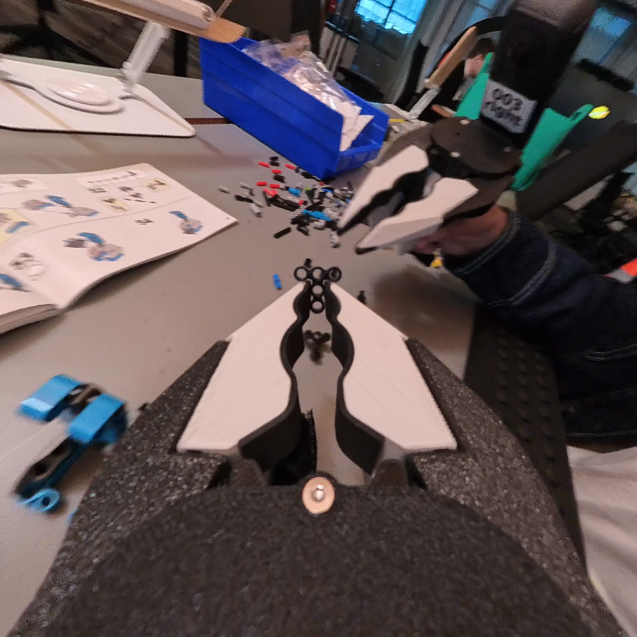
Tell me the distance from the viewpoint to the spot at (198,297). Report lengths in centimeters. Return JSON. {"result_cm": 23.2}
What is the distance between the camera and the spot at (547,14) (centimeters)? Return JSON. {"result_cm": 15.1}
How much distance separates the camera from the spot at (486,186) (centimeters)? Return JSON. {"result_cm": 21.0}
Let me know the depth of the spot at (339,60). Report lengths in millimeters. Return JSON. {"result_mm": 3397}
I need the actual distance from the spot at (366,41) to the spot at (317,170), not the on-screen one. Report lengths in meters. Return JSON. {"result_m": 6.100}
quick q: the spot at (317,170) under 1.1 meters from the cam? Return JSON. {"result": true}
